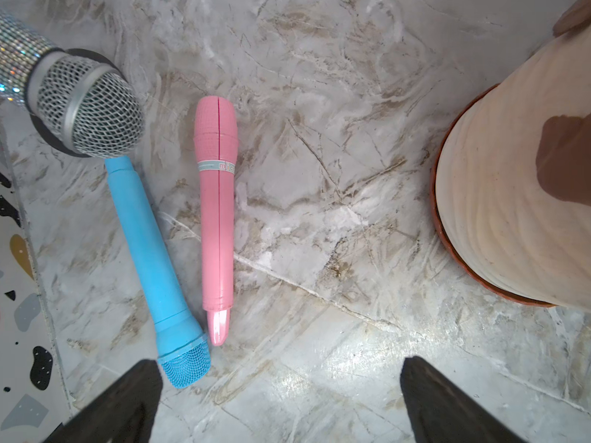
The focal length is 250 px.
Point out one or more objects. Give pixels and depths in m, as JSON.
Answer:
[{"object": "silver microphone", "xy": [85, 110], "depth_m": 0.127}, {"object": "blue microphone", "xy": [150, 249], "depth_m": 0.242}, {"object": "pink microphone", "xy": [215, 215], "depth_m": 0.243}]

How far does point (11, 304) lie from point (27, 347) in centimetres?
5.3

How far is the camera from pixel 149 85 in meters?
0.286

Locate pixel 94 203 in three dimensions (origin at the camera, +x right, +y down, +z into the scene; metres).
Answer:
(-0.233, -0.019, 0.275)

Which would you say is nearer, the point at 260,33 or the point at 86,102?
the point at 86,102

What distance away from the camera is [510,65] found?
29.7cm

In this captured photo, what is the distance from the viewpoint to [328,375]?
0.267 metres

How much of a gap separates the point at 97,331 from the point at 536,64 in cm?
44.0

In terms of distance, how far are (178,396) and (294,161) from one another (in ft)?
0.908

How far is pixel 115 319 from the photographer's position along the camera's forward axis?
266 mm

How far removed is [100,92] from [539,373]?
0.448 meters

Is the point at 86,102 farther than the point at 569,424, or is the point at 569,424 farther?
the point at 569,424

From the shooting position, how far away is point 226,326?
0.248 metres

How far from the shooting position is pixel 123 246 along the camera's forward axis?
0.893 feet

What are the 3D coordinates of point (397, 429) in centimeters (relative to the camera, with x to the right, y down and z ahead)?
(10.9, 20.9, 26.5)

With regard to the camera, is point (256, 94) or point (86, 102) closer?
point (86, 102)

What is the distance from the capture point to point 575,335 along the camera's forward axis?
0.906 feet

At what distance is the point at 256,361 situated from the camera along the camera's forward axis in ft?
0.873
